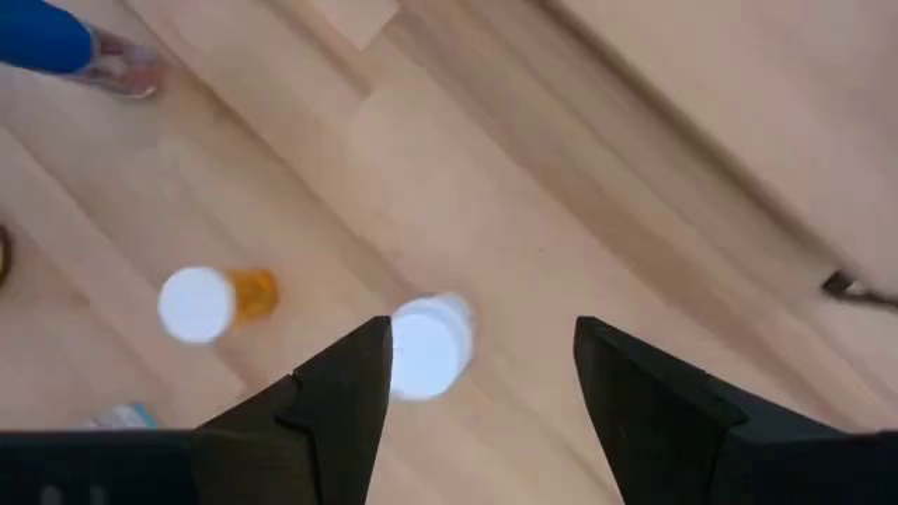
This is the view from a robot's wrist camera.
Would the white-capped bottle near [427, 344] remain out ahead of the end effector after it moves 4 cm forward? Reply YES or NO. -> YES.
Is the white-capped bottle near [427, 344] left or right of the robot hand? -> Left, judging by the image.
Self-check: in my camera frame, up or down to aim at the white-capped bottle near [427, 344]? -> Down, toward the white-capped bottle near [427, 344].
